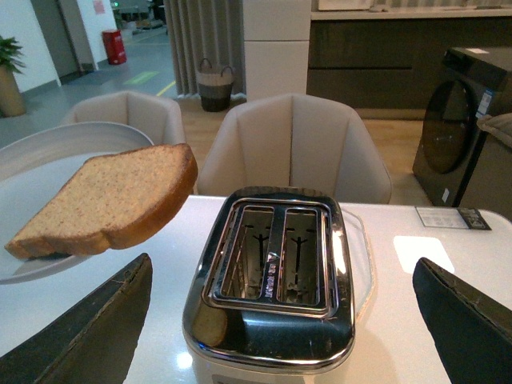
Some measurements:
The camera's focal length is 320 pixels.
Planning a pinch grasp: is the toaster located at <273, 319> narrower than the 400 millimeters finger gap?
yes
Could you tell me how far apart the bread located at <103, 205> and the plate located at <49, 145> really are? Roughly is fine.
175 millimeters
Compare the depth of the plate located at <49, 145> and the toaster located at <273, 319>; which is closer to the camera?
the toaster
